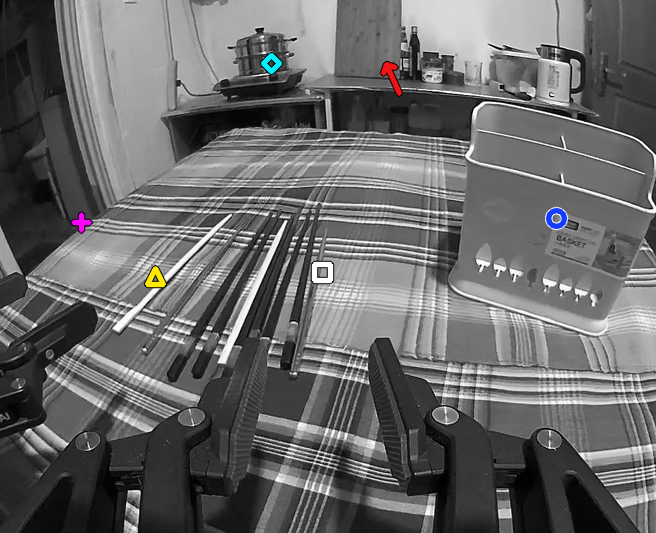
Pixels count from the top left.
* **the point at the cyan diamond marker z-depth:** 132.5 centimeters
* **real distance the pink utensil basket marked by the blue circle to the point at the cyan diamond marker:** 145.3 centimeters
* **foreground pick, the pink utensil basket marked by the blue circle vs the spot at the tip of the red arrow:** the pink utensil basket marked by the blue circle
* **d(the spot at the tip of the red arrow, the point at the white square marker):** 148.3 centimeters
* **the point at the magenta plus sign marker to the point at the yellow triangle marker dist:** 196.4 centimeters
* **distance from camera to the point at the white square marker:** 30.4 centimeters
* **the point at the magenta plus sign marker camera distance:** 175.2 centimeters
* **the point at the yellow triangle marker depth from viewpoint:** 31.5 centimeters
